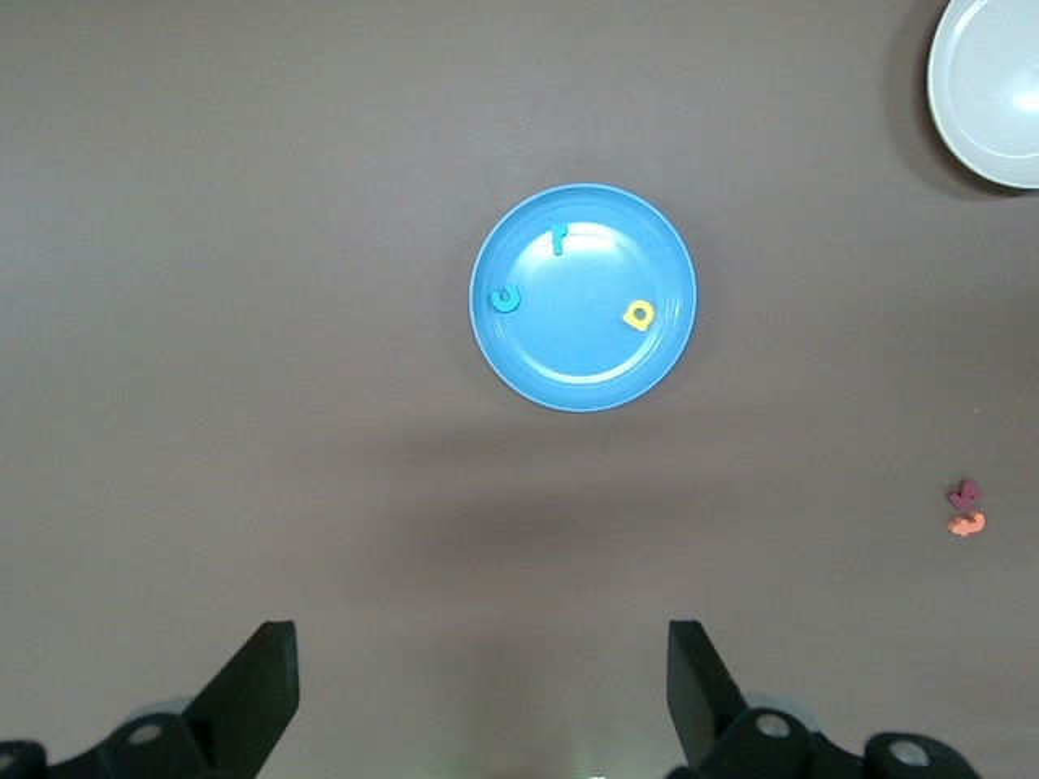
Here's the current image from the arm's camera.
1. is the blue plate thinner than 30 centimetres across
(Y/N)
Y.
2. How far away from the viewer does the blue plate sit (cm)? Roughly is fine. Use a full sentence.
The range from the camera to the blue plate is 57 centimetres.
